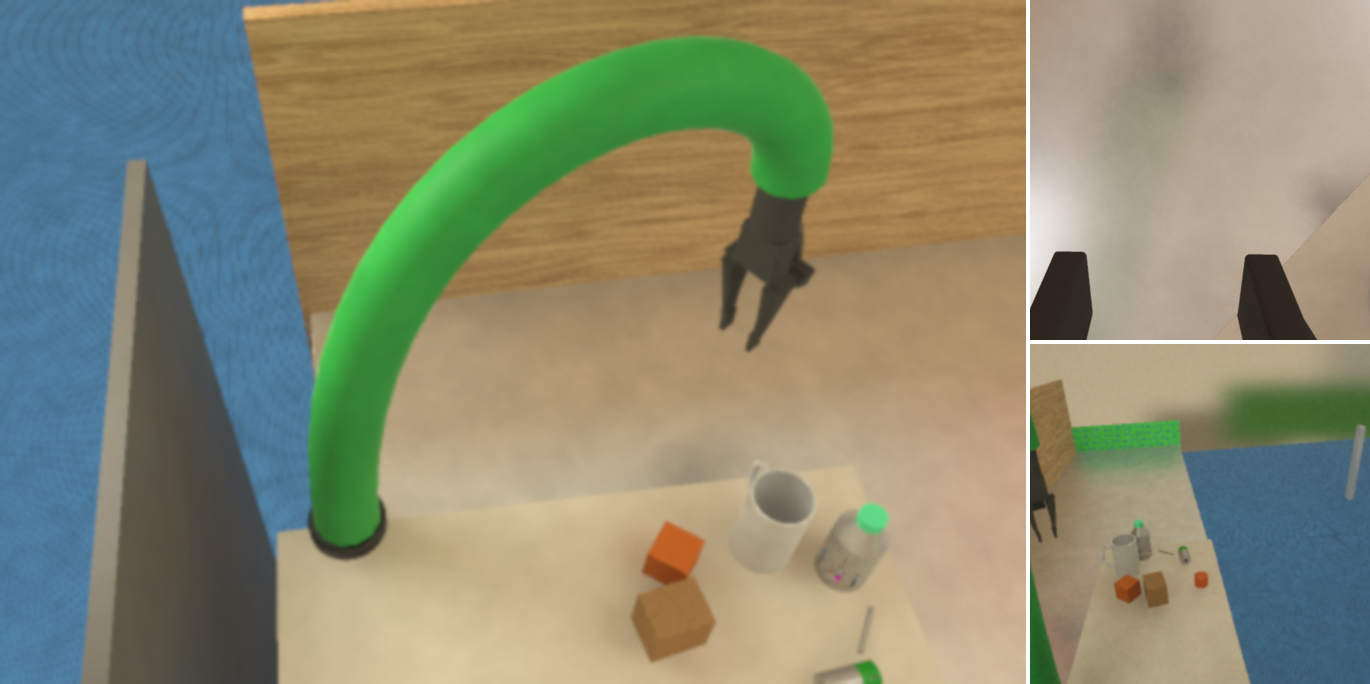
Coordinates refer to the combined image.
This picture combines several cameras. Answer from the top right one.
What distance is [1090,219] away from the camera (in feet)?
0.738

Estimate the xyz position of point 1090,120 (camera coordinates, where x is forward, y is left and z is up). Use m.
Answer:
(0.200, 0.062, 0.028)

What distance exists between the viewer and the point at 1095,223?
22.6 cm

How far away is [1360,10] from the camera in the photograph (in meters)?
0.190

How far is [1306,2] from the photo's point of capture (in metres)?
0.186

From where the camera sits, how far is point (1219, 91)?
0.655ft

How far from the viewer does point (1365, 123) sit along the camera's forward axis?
214 millimetres

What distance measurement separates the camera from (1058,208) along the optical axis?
0.220m

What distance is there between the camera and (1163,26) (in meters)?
0.184

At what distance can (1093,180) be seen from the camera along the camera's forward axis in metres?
0.215
